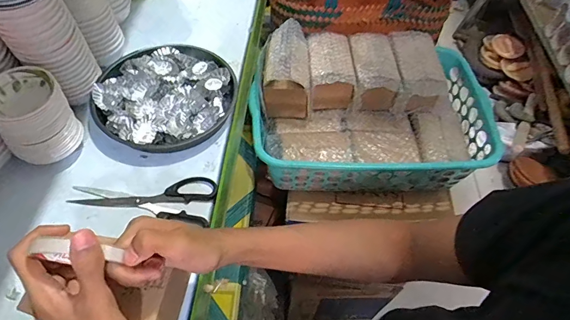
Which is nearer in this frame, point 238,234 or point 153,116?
point 238,234

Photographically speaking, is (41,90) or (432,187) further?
(432,187)

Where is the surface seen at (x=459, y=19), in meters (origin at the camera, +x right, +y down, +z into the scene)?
(1.132, -0.916, 2.451)

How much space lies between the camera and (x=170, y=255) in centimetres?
30.7

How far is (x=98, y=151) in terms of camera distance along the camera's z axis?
55.6 centimetres

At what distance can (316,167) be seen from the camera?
0.64 metres

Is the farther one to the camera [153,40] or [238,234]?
[153,40]

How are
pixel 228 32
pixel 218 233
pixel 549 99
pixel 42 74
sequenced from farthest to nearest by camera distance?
pixel 549 99 → pixel 228 32 → pixel 42 74 → pixel 218 233

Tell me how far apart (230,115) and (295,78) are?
0.16 metres

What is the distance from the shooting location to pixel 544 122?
1825 millimetres

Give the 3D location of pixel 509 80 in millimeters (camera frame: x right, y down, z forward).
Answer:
(1164, -411, 1956)

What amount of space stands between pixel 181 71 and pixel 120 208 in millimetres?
239

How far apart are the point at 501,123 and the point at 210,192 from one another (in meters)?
1.73

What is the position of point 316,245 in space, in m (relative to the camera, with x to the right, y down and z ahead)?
(0.033, 0.091, 0.401)

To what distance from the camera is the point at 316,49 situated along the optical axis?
0.74m

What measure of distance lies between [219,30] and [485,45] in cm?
185.8

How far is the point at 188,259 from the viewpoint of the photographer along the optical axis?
31.7 cm

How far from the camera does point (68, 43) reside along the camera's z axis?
526 mm

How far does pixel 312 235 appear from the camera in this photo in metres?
0.40

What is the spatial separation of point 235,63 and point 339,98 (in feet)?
0.70

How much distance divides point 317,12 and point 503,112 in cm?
148.5

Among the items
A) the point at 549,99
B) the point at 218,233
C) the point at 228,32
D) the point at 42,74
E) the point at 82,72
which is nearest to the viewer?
the point at 218,233

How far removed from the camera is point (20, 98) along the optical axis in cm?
50.0
